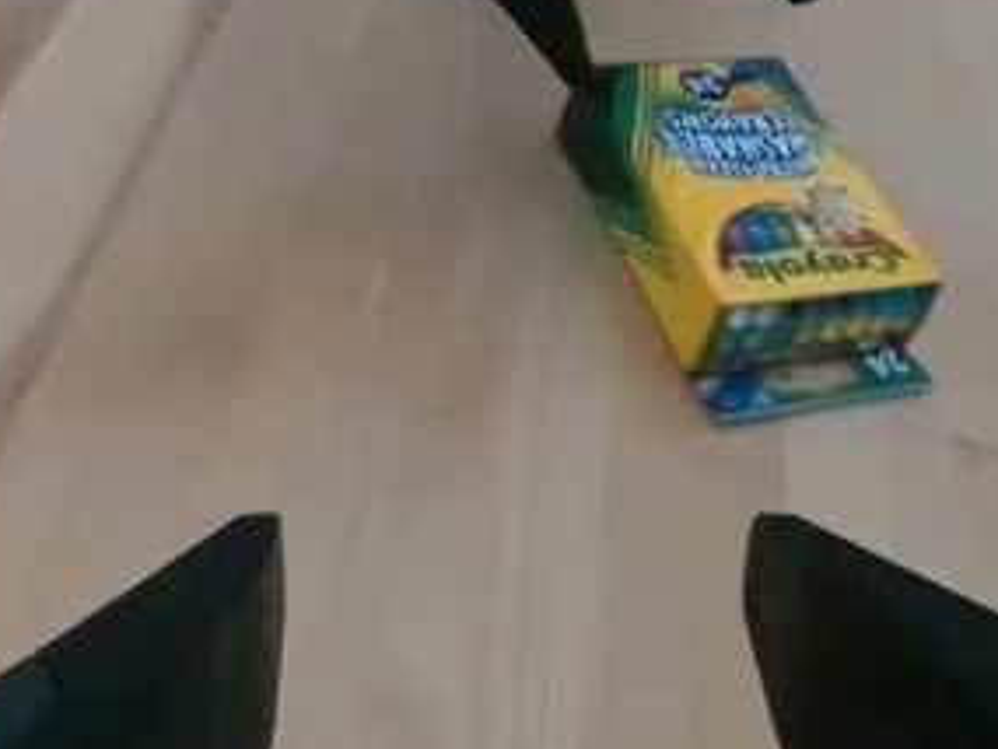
What is the longest measurement of the box at 786,271, in centimetres? It's 11cm long.
